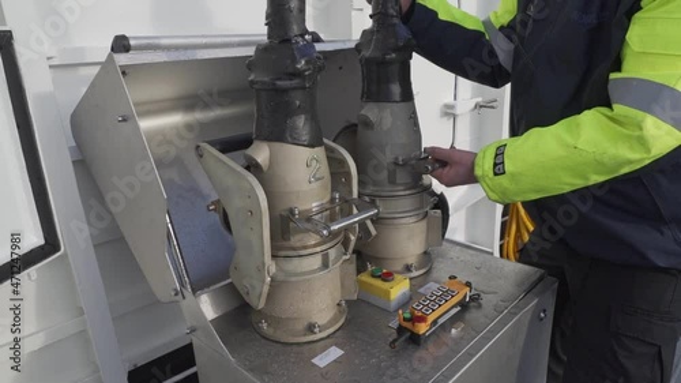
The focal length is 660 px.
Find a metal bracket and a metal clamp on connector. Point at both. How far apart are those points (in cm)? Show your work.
Metal bracket: pixel (248, 225), depth: about 111.7 cm
Metal clamp on connector: pixel (335, 225), depth: about 109.5 cm
Gap across the image: about 14.8 cm
Depth gap = 111.7 - 109.5 = 2.2 cm
Total distance = sqrt(gap across the image^2 + depth gap^2) = sqrt(14.8^2 + 2.2^2) = 15.0 cm
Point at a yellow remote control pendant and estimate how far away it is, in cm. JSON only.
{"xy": [432, 311], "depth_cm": 122.4}
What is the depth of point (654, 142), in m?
1.122
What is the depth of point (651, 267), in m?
1.301
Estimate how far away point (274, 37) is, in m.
1.119
